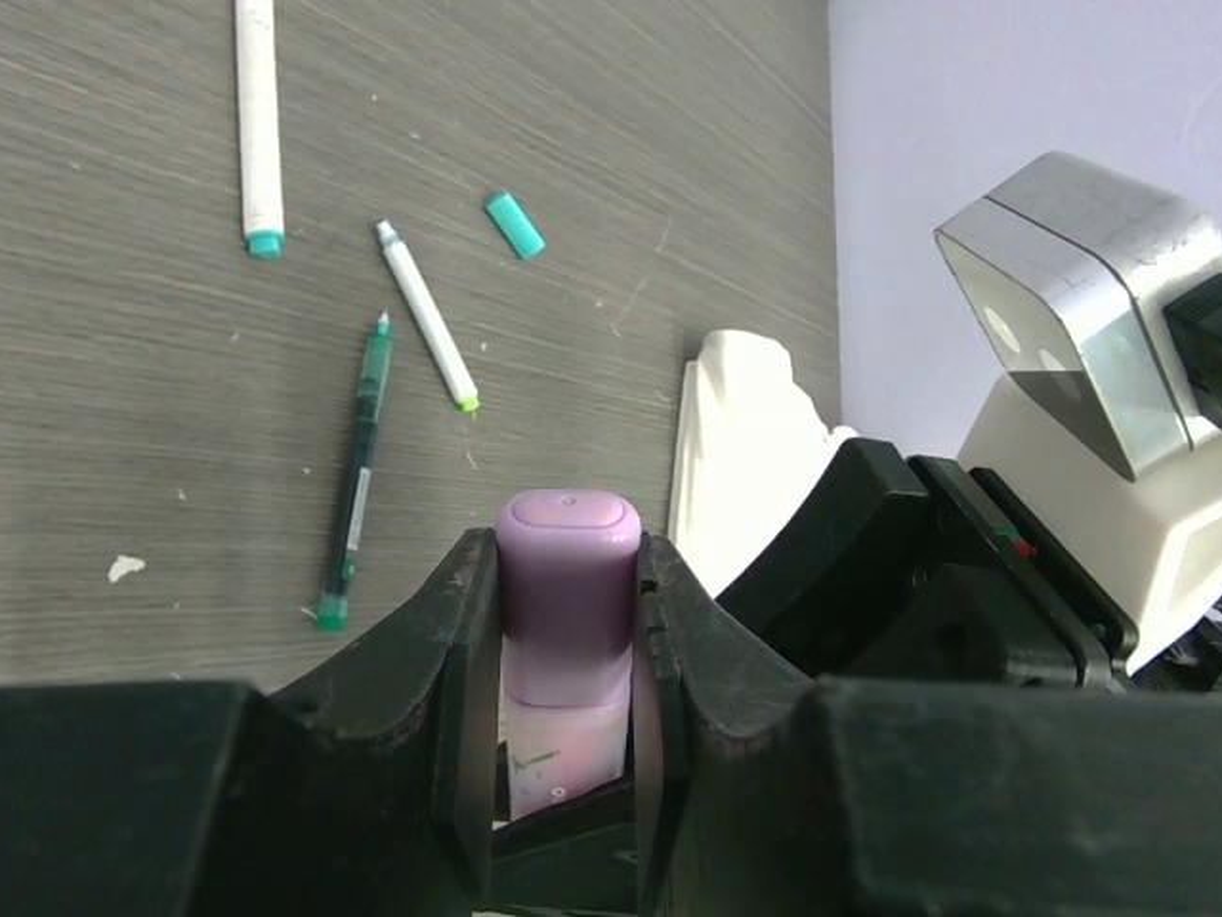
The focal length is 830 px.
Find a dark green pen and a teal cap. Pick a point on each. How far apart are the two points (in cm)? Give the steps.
Dark green pen: at (377, 354), depth ≈ 31.1 cm
Teal cap: at (506, 211), depth ≈ 36.6 cm
Difference in the image plane ≈ 8.4 cm
Depth difference = 36.6 - 31.1 = 5.5 cm
Distance = √(difference in the image plane² + depth difference²) = √(8.4² + 5.5²) = 10.0 cm
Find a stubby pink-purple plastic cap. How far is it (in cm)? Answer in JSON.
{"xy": [568, 530], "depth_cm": 13.0}
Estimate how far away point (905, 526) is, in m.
0.158
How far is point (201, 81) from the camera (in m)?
0.273
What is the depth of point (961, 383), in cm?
61.8
